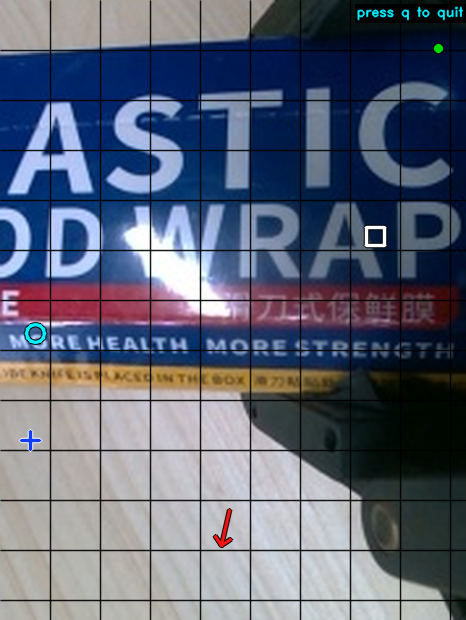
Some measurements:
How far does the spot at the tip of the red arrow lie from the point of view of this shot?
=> 17.3 centimeters
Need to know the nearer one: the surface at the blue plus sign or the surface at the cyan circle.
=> The surface at the cyan circle
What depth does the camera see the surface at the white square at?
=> 7.6 centimeters
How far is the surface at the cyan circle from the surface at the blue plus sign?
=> 10.4 centimeters
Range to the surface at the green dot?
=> 7.6 centimeters
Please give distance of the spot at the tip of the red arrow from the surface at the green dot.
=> 14.7 centimeters
